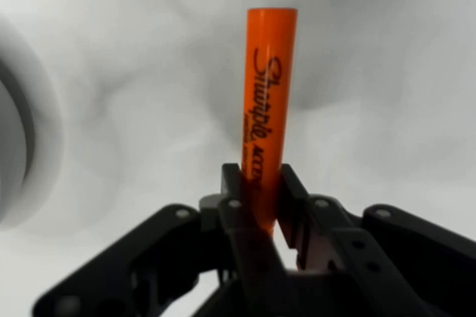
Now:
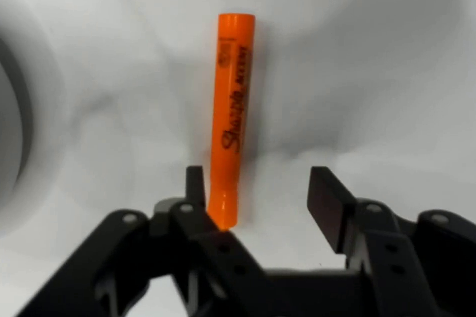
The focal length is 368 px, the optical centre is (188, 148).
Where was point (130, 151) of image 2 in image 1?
[116, 137]
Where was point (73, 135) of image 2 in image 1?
[67, 130]
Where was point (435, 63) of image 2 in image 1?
[358, 29]
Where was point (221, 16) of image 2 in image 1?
moved
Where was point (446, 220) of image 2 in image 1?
on the gripper
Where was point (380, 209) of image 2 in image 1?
on the gripper
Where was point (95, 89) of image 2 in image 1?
[80, 88]
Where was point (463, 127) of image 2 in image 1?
[389, 80]
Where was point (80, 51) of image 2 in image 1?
[62, 58]
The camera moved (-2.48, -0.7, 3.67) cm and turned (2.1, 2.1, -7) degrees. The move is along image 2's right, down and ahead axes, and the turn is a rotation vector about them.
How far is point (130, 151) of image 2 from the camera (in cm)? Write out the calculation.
Same point in image 1: (116, 137)
Lens distortion: small
Corrected for the turn = (116, 137) rotated by (-2.1, -2.1, 7) degrees = (103, 141)
Shift in x = 103 - 130 = -27 px
Pixels from centre = 103 - 188 = -85 px
Depth = (focal length · move right - pixels from centre · move ahead) / shift = (368 · (-2.48) - (-85) · 3.67) / (-27) = (-912.64 - (-311.95)) / (-27) = -600.69 / (-27) = 22.2 cm
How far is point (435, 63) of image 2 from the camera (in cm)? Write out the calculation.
Same point in image 1: (358, 29)
Lens distortion: small
Corrected for the turn = (358, 29) rotated by (-2.1, -2.1, 7) degrees = (352, 66)
Shift in x = 352 - 435 = -83 px
Pixels from centre = 352 - 188 = 164 px
Depth = (focal length · move right - pixels from centre · move ahead) / shift = (368 · (-2.48) - 164 · 3.67) / (-83) = (-912.64 - 601.88) / (-83) = -1514.52 / (-83) = 18.2 cm
